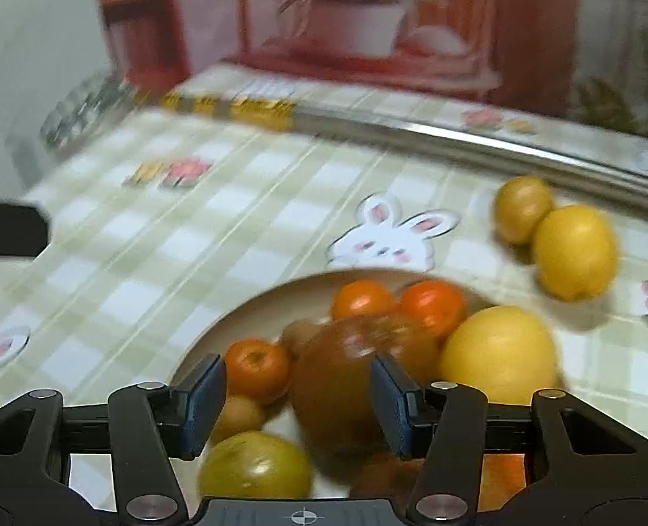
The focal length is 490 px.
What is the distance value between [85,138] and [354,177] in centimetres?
40.1

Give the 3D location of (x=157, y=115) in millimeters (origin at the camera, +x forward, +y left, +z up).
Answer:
(577, 209, 186)

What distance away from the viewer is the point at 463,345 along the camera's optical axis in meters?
0.22

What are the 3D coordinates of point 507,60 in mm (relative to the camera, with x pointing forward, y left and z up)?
(676, -285, 308)

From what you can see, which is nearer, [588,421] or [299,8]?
[588,421]

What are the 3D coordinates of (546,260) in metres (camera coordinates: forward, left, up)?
(0.290, -0.140, 0.001)

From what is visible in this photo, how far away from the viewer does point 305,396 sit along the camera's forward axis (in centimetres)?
21.7

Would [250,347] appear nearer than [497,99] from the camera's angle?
Yes

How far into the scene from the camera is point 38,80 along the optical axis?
1.19 metres

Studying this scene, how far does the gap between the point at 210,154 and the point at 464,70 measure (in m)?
0.45

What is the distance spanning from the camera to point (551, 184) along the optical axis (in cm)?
39.8

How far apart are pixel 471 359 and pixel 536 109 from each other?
2.079 ft

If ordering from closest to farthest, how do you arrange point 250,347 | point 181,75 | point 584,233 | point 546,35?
point 250,347, point 584,233, point 546,35, point 181,75

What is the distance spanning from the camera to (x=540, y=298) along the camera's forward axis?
309 millimetres

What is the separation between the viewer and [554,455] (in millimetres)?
68

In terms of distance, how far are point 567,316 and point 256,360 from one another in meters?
0.20

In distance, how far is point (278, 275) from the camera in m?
0.34

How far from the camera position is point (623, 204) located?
367 mm

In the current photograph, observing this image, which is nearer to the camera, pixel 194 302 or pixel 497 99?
pixel 194 302

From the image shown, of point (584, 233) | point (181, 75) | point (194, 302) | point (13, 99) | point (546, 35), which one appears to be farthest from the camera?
point (13, 99)

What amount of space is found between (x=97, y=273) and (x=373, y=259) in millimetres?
213

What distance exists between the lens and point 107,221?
0.41 m

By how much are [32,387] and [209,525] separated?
0.962ft
